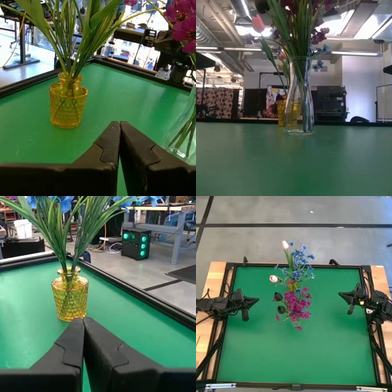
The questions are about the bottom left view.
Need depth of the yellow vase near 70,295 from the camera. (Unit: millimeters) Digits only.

374

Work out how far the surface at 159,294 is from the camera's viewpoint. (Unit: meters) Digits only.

2.337

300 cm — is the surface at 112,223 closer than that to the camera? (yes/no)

no

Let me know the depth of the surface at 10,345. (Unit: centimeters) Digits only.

32.5

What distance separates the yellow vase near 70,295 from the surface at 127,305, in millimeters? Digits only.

144

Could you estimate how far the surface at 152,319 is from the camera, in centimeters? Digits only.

40.9

